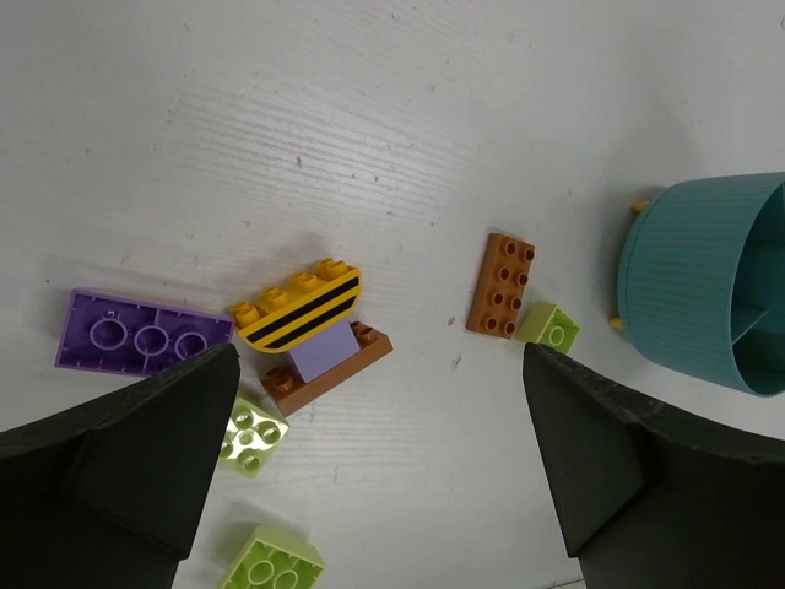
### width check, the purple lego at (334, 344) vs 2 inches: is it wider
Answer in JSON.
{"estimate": false}

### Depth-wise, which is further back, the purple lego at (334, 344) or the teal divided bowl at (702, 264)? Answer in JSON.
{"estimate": "teal divided bowl"}

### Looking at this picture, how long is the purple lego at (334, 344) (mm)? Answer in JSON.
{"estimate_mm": 32}

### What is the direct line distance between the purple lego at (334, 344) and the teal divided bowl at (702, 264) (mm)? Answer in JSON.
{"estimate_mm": 223}

